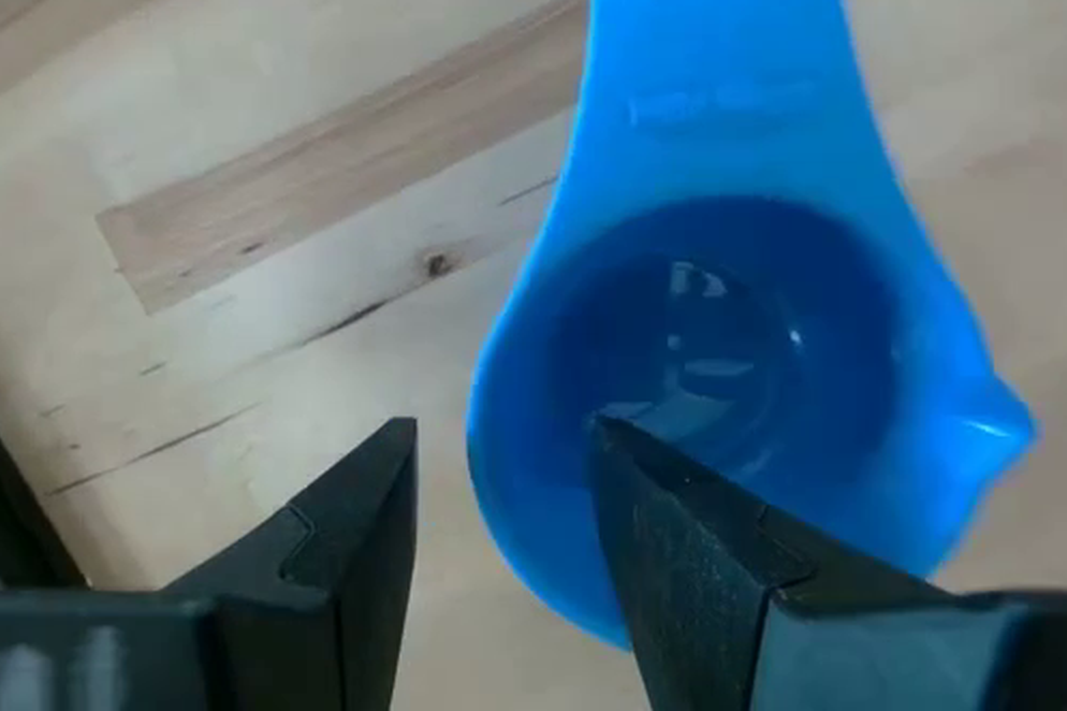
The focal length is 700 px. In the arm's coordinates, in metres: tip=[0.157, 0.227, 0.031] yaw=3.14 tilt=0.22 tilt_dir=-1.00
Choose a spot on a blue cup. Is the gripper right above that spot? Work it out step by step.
Blue cup: at (737, 312)
Going straight down, the gripper lands at: (513, 452)
Error right in the image ≈ 0.042 m
Error up in the image ≈ 0.019 m
Image right, in the arm's axes = (cos(yaw), sin(yaw)) = (cos(3.14), sin(3.14)) = (-1.000, 0.002)
Image up, in the arm's axes = (-sin(yaw), cos(yaw)) = (-0.002, -1.000)
Move = error right × image right + error up × image up = 0.042 × (-1.000, 0.002) + 0.019 × (-0.002, -1.000) = (-0.042, -0.019) m
New position = tip + move = (0.157, 0.227) + (-0.042, -0.019) = (0.115, 0.208) m
Distance to move = √((-0.042)² + (-0.019)²) = 0.046 m
Lined up (within 0.02 m)? 0.046 ≥ 0.02, so no
